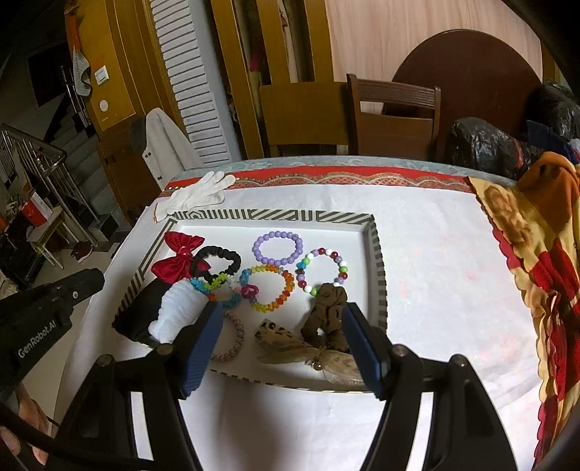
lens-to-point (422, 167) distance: 16.7 inches
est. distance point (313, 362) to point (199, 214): 11.2 inches
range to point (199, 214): 13.9 inches
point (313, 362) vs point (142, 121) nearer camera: point (313, 362)
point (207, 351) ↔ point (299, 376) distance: 5.9 inches
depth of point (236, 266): 11.7 inches
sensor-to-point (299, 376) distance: 7.9 inches
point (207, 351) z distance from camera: 3.5 inches
